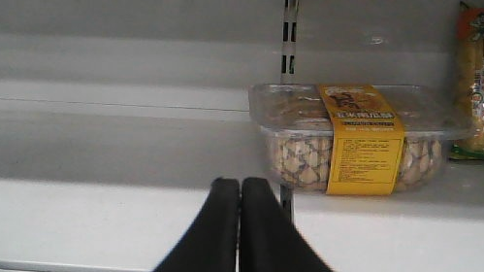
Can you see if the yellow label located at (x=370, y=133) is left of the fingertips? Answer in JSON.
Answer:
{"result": false}
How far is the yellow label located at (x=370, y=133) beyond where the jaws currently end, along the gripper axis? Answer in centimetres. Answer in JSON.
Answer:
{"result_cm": 34.6}
